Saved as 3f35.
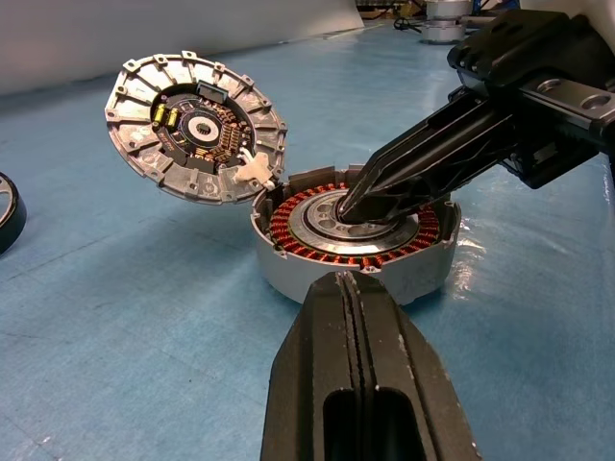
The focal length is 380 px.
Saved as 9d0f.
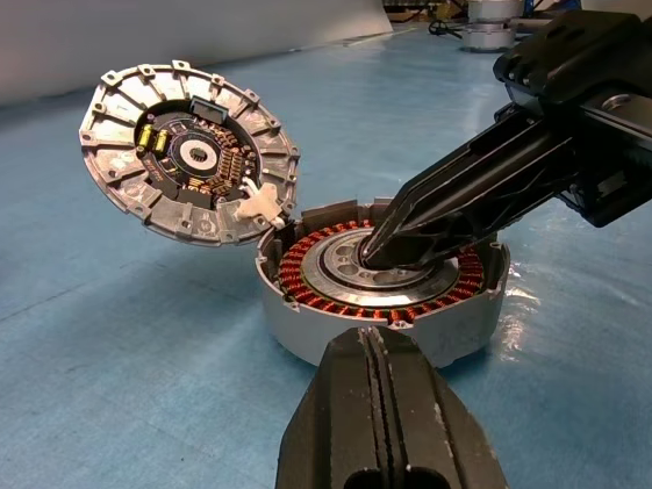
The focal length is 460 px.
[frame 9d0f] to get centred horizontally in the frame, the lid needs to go right.
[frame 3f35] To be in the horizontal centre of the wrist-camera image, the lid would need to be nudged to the right.
